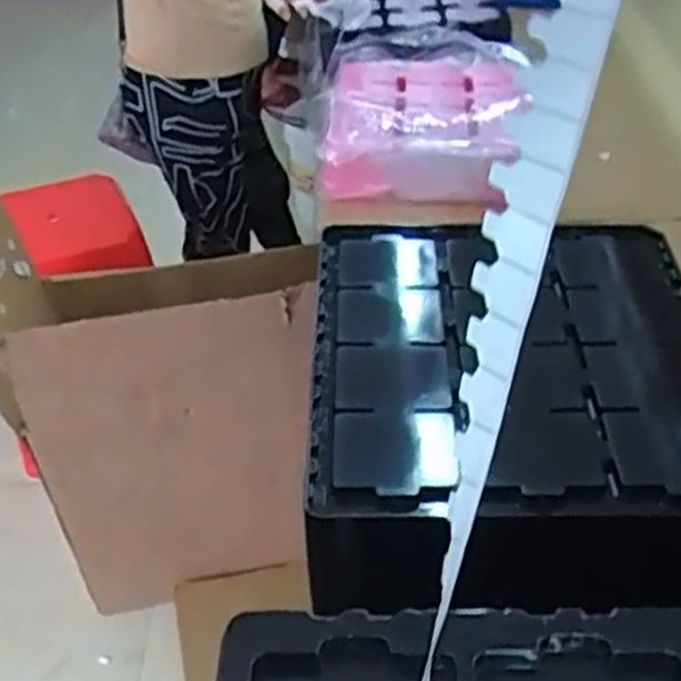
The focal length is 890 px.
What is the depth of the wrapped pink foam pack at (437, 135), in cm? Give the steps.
Edges: (325, 103), (531, 103)
Physical span ≈ 31.7 cm
Span in the image = 531 - 325 = 206 px
Depth = focal length * physical span / span in the image = 890 * 31.7 / 206 = 137.0 cm
